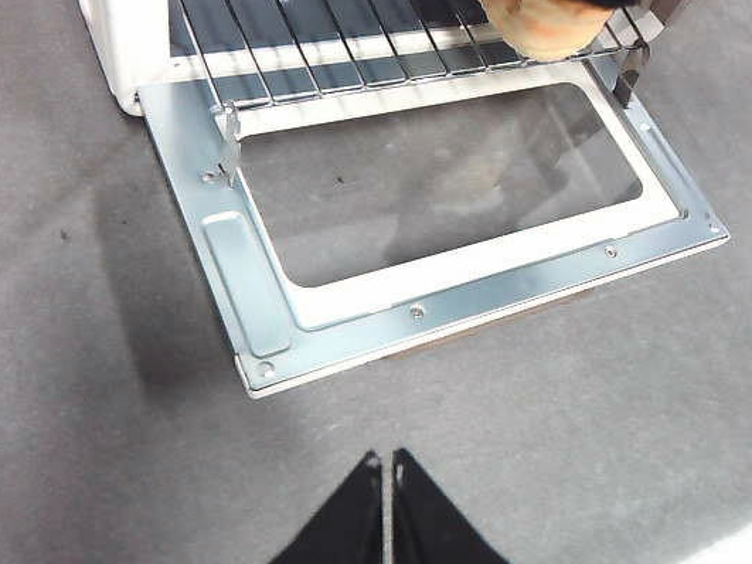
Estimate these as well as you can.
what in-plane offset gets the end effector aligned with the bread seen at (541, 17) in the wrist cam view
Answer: right by 2.8 in, then up by 3.8 in
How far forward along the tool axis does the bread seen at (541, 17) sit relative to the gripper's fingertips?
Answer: about 8.3 in
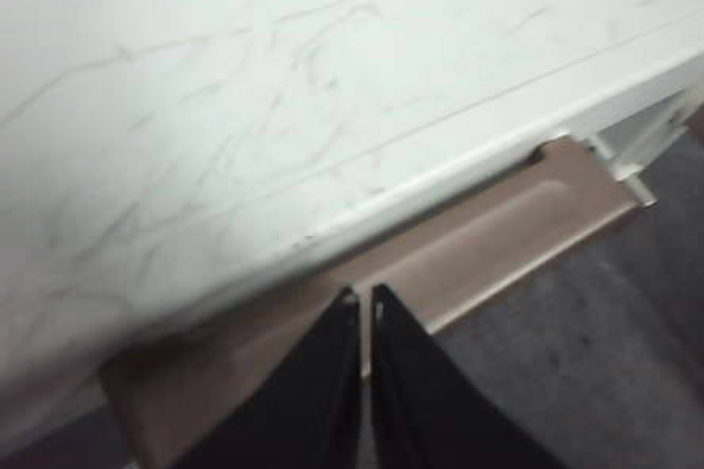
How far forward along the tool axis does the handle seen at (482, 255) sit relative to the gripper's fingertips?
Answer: about 1.3 in
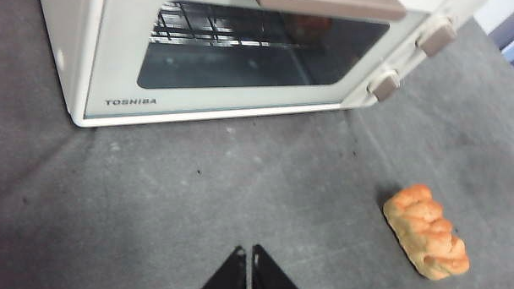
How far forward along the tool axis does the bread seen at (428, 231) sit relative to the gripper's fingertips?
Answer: about 9.7 in
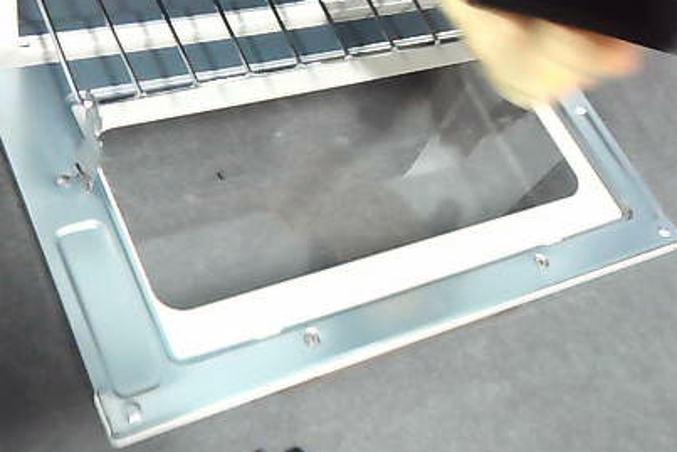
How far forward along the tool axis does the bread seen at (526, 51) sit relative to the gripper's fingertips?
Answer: about 6.6 in
